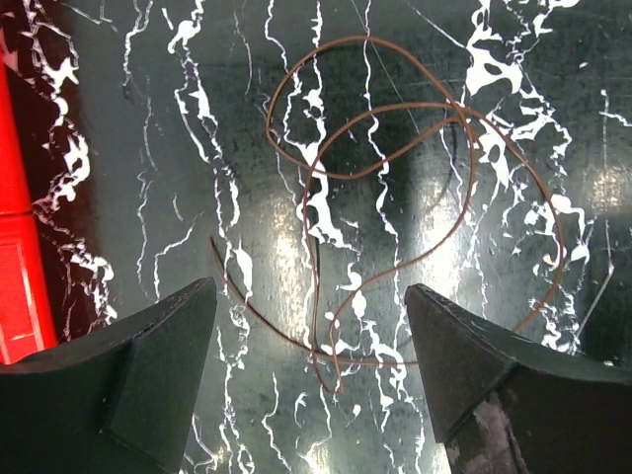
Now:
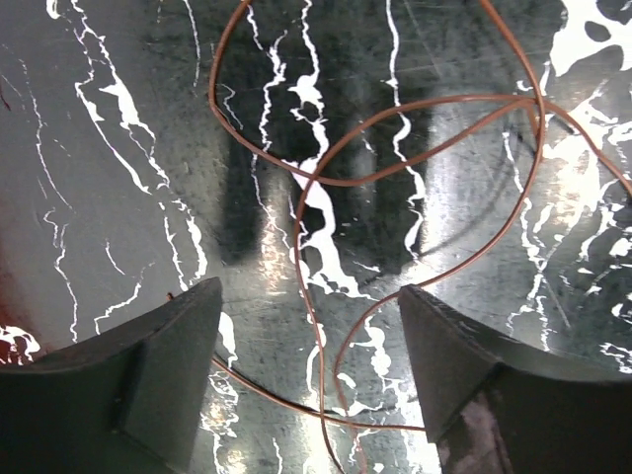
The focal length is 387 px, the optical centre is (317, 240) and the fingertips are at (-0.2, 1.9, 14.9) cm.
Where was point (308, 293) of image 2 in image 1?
[307, 242]
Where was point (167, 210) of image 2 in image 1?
[218, 174]
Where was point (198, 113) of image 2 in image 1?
[246, 110]
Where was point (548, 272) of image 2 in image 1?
[480, 234]
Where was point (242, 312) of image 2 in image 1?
[259, 255]
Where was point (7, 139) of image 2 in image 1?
[127, 123]
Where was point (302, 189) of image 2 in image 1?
[308, 165]
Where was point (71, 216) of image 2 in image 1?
[155, 176]
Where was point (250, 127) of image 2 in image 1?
[277, 121]
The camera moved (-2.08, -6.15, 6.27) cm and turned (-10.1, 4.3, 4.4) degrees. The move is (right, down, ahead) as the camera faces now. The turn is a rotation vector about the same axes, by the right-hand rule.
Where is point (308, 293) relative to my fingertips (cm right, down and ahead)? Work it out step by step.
In image 1: (307, 242)
Lens distortion: small
Without the rotation = (307, 242) rotated by (10.1, -4.3, -4.4) degrees = (275, 175)
Shift in y = 175 − 293 = -118 px
Pixels from centre = 175 − 240 = -65 px
Depth = (focal length × move down − pixels from centre × move ahead) / shift = (387 × (-6.15) − (-65) × 6.27) / (-118) = (-2380.05 − (-407.55)) / (-118) = -1972.5 / (-118) = 16.7 cm
Right of the camera = (x − centre x) × depth / focal length = (308 − 317) × 16.7 / 387 = -0.4 cm
Down from the camera = (y − centre y) × depth / focal length = (293 − 240) × 16.7 / 387 = 2.3 cm
Offset = (right, down, depth) − fingertips = (-0.4, 2.3, 16.7) − (-0.2, 1.9, 14.9) = (-0.2, 0.4, 1.8) cm
Between the fingers? maybe
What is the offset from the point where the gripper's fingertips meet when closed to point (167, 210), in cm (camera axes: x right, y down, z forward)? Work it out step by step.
In image 1: (218, 174)
Lens distortion: small
Without the rotation = (218, 174) rotated by (10.1, -4.3, -4.4) degrees = (173, 108)
Shift in y = 108 − 210 = -102 px
Pixels from centre = 108 − 240 = -132 px
Depth = (focal length × move down − pixels from centre × move ahead) / shift = (387 × (-6.15) − (-132) × 6.27) / (-102) = (-2380.05 − (-827.64)) / (-102) = -1552.41 / (-102) = 15.2 cm
Right of the camera = (x − centre x) × depth / focal length = (167 − 317) × 15.2 / 387 = -5.9 cm
Down from the camera = (y − centre y) × depth / focal length = (210 − 240) × 15.2 / 387 = -1.2 cm
Offset = (right, down, depth) − fingertips = (-5.9, -1.2, 15.2) − (-0.2, 1.9, 14.9) = (-5.7, -3.1, 0.3) cm
Between the fingers? no
